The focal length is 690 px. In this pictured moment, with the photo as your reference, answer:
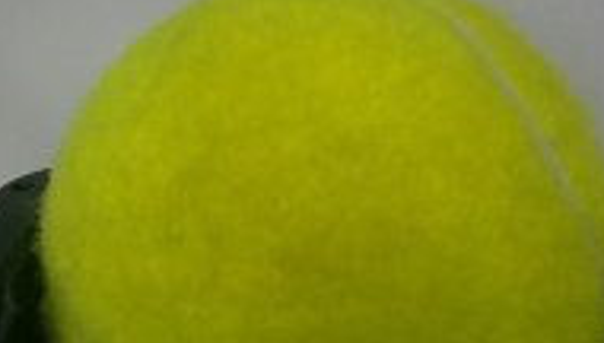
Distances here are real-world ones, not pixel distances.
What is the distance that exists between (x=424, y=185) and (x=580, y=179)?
0.060 ft

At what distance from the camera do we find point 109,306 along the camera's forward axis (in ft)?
0.211

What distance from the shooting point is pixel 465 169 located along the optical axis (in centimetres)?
6.2

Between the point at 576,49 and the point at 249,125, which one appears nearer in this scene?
the point at 249,125

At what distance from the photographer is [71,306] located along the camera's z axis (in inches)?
2.66

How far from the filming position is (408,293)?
61mm

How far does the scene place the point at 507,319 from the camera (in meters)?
0.063

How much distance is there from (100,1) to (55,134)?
32 mm

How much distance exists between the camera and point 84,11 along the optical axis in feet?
0.477

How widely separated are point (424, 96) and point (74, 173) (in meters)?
0.034

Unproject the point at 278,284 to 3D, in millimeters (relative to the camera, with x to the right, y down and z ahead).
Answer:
(-2, 10, 61)

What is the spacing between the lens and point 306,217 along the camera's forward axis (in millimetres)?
60

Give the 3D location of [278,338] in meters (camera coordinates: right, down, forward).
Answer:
(-0.002, 0.015, 0.061)

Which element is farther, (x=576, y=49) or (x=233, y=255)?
(x=576, y=49)

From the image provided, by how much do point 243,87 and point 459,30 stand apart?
22 mm

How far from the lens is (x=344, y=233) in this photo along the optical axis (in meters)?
0.060

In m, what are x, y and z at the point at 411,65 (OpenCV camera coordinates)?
(0.010, -0.010, 0.063)

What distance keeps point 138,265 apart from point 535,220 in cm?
3.6

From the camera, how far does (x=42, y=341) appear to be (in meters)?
0.077
